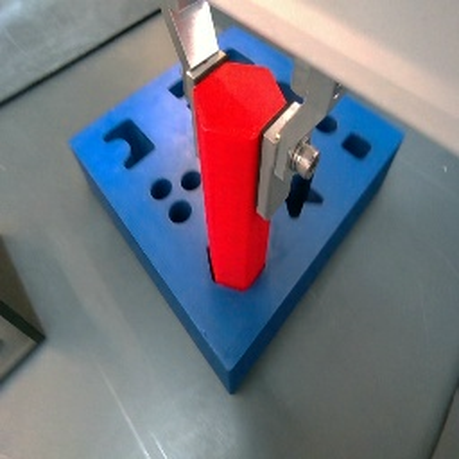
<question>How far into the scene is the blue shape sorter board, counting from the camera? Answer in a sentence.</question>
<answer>The depth at the blue shape sorter board is 29.4 cm.</answer>
